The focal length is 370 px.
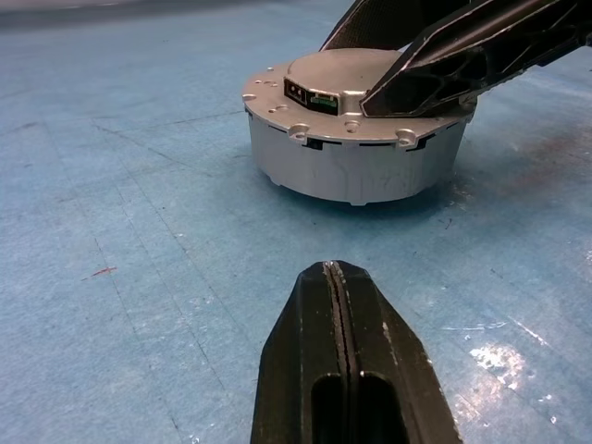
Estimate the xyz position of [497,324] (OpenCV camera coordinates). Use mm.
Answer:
(63, 32, 113)

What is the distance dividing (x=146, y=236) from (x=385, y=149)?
0.10 meters

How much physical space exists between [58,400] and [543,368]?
13.6 centimetres

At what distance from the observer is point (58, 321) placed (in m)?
0.12

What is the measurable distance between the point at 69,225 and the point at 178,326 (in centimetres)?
7.6

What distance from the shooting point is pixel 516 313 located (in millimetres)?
117

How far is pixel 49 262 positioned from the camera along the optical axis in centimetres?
13.6

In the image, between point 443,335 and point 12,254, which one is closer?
point 443,335

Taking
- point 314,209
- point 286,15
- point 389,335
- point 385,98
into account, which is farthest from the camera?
point 286,15

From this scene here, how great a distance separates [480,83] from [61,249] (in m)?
0.16

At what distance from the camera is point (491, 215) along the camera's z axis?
0.15 meters

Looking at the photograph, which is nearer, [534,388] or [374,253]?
[534,388]

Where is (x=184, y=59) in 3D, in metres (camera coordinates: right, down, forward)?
(-0.100, -0.147, 0.322)

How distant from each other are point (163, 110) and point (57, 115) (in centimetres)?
6.9

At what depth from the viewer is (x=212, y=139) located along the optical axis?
8.16 inches

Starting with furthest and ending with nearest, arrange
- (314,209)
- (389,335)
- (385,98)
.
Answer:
(314,209), (385,98), (389,335)

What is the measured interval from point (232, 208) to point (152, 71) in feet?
0.67

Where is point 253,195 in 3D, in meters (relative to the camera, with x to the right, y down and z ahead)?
(-0.019, -0.013, 0.166)

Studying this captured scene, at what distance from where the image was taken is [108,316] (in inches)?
4.62

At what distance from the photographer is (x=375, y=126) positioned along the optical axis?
0.12 meters

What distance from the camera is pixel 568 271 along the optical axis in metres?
0.13

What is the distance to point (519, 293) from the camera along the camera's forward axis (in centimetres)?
12.3

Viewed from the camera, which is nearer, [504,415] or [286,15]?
[504,415]
